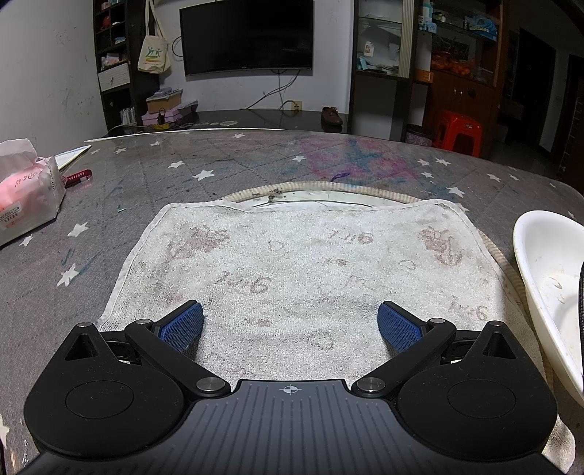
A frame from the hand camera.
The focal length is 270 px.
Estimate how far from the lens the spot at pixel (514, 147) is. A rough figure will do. 269 cm
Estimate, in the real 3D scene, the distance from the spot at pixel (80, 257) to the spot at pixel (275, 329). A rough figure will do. 18 cm
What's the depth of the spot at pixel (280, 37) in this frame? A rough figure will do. 162 cm
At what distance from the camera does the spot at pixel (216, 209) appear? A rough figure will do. 23 cm
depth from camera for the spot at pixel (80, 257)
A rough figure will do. 18 cm
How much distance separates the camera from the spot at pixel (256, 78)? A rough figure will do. 188 cm
